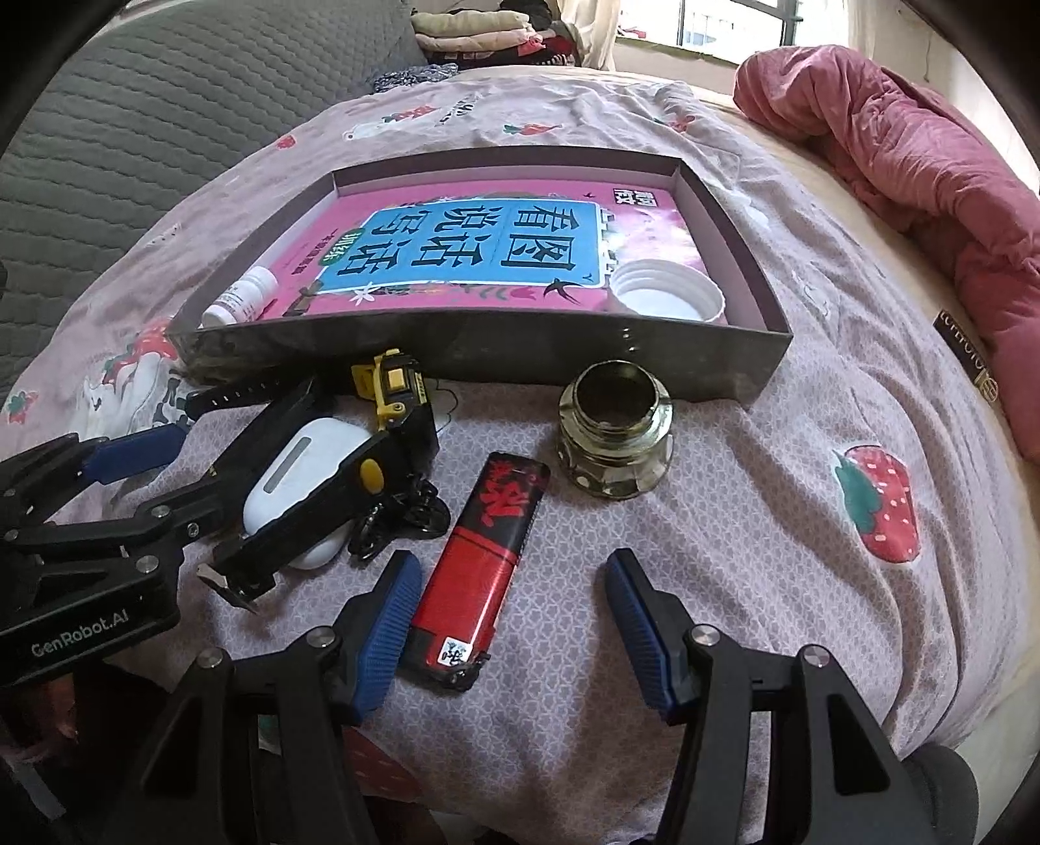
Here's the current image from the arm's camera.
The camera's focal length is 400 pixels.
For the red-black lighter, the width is 0.8 inches.
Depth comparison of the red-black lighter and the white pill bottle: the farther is the white pill bottle.
